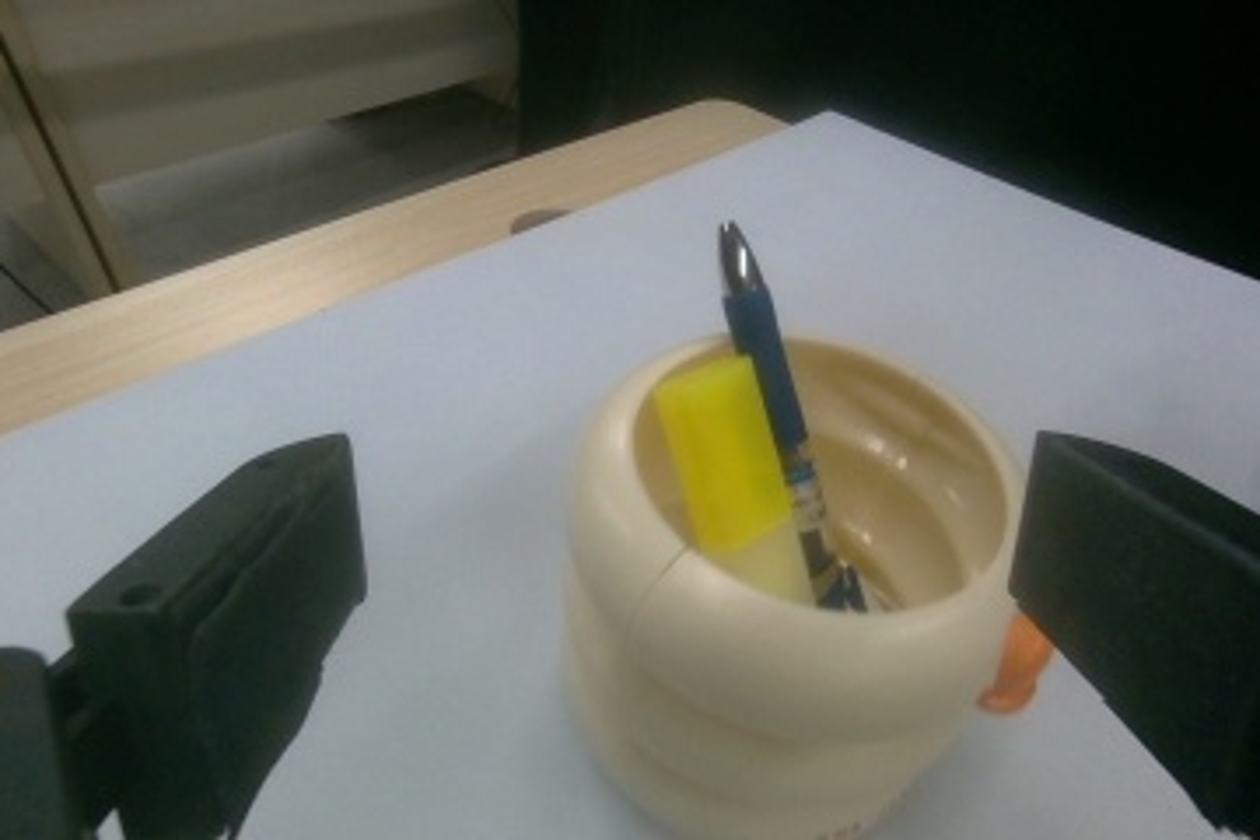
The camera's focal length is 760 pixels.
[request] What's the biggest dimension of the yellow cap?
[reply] 4 centimeters.
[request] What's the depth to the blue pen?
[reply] 18 centimeters.
